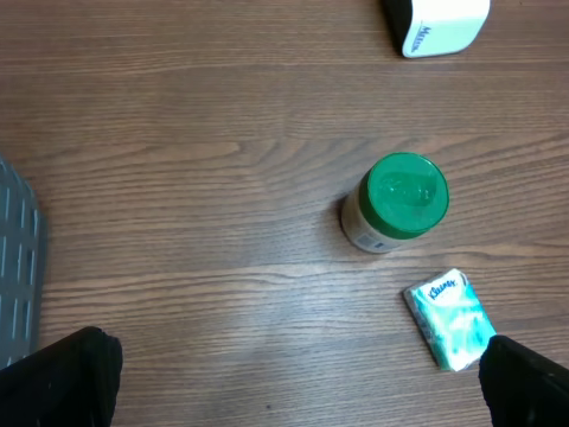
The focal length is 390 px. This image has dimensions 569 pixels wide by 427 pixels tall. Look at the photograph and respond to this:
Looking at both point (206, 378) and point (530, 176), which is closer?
point (206, 378)

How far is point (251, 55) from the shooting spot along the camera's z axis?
1.342 ft

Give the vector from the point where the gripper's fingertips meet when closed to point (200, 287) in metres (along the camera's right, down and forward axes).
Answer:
(-0.075, 0.030, 0.241)

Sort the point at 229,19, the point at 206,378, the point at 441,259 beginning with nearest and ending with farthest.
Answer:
1. the point at 206,378
2. the point at 441,259
3. the point at 229,19

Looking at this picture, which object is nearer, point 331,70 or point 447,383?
point 447,383

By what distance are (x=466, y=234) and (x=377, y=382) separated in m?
0.167

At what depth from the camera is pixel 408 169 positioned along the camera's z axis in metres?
0.293

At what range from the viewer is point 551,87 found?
43.7 cm

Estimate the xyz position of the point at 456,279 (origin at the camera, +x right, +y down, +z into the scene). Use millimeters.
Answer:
(151, 57, 330)

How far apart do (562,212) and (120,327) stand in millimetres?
444

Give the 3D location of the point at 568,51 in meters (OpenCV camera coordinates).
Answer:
(0.348, -0.199, 0.455)

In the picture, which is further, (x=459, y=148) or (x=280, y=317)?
(x=459, y=148)

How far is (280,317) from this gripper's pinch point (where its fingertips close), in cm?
24.7

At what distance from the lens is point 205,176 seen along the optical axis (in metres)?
0.366

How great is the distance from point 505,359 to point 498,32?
491 mm

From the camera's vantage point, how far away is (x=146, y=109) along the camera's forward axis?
0.379 metres

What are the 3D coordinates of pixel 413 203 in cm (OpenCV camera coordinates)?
(9.7, -0.8, 28.6)

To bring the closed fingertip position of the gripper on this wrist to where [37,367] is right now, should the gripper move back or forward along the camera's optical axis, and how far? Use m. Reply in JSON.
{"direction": "back", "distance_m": 0.023}

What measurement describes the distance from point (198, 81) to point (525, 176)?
35.7 centimetres

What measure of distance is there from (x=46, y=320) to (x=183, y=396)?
12.7cm

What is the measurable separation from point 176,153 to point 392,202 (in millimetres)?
208

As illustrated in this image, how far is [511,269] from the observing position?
0.368 m

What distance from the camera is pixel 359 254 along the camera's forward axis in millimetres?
358

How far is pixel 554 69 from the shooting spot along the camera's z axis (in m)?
0.444

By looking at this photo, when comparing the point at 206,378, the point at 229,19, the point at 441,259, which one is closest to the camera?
the point at 206,378

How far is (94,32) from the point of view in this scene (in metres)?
0.398

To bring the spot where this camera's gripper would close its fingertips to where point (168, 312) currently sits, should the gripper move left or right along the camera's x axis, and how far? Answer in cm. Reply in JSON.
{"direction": "left", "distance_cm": 10.0}
